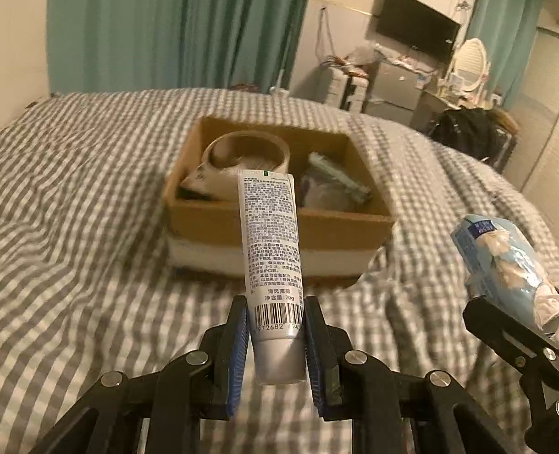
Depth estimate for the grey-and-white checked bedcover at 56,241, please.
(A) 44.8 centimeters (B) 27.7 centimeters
B
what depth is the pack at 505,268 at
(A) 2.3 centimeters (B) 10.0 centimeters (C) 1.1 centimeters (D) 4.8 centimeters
B
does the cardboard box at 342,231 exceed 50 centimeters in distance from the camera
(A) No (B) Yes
A
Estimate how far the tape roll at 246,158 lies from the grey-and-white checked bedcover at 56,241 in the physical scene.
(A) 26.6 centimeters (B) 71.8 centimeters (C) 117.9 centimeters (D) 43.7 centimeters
A
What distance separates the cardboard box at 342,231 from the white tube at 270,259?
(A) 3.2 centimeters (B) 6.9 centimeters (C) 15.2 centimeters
C
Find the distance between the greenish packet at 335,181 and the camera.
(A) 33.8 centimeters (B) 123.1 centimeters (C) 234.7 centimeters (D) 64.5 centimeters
A
